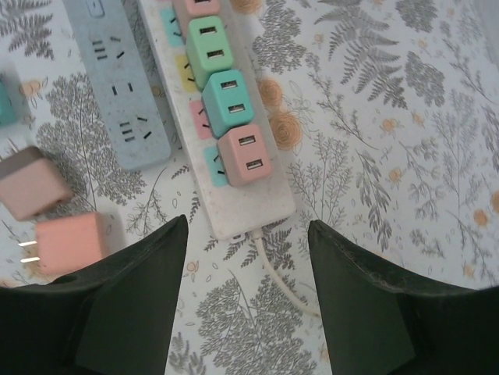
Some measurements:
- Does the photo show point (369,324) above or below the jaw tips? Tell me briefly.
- In the photo, point (369,324) is below the jaw tips.
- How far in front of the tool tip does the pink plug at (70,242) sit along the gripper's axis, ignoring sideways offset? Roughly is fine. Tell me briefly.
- Around 3 cm forward.
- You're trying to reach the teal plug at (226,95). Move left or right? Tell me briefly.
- Left, that's it.
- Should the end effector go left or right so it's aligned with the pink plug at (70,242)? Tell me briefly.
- Should be left.
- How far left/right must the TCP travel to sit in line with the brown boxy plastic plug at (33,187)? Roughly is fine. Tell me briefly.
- Probably 16 cm left.
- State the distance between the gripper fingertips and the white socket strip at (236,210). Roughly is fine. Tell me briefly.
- Around 11 cm, I'd say.
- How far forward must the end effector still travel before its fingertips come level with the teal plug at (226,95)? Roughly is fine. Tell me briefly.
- 11 cm.
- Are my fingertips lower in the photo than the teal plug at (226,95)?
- Yes.
